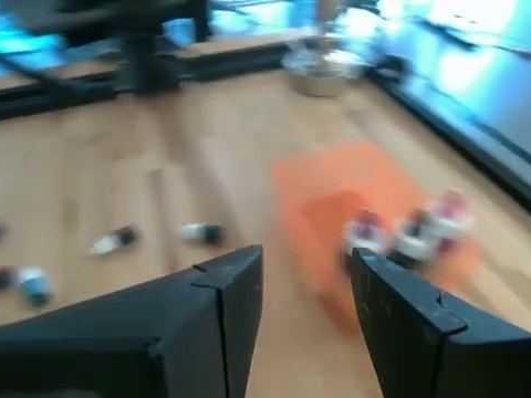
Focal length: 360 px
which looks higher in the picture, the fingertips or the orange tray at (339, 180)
The orange tray at (339, 180)
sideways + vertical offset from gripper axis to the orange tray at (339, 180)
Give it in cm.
Right by 6.7 cm, down by 8.2 cm
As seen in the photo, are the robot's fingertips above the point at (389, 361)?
Yes
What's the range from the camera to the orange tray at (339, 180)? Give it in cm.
About 46.2 cm
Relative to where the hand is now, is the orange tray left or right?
Right
